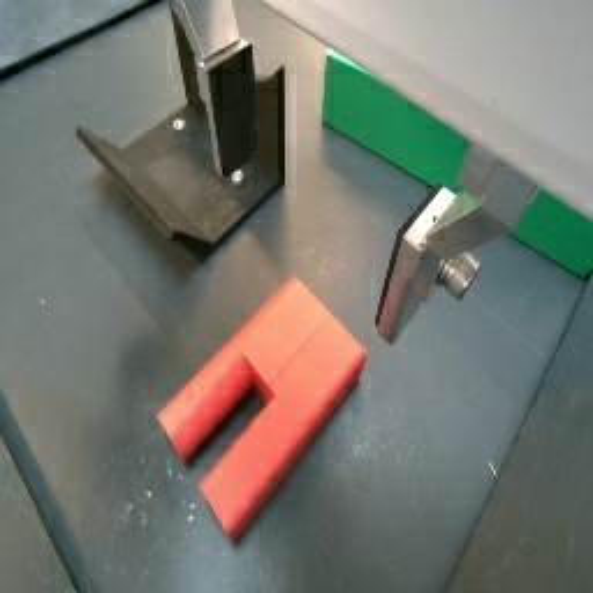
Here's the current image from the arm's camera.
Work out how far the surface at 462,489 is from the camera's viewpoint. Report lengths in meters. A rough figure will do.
Roughly 0.19 m.

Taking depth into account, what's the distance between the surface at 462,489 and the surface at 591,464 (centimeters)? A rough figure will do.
Roughly 6 cm.

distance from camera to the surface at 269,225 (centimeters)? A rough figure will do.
Roughly 28 cm.

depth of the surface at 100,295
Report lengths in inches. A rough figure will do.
Roughly 10 in.

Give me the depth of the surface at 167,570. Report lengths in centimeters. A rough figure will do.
Roughly 17 cm.

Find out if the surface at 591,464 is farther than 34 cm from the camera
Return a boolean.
False

